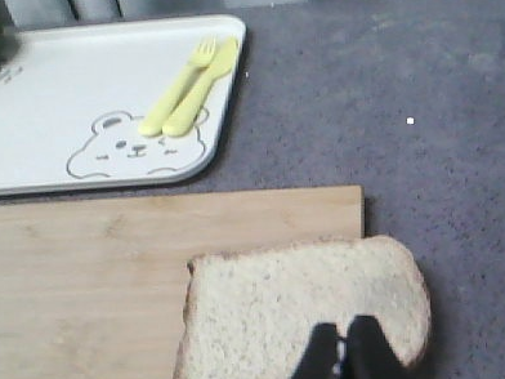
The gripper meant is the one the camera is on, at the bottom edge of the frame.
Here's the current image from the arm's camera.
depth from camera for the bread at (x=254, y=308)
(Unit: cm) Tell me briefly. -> Looks like 35.5cm.
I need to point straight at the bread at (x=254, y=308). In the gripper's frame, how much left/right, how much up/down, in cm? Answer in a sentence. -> It's 5.2cm left and 11.4cm down.
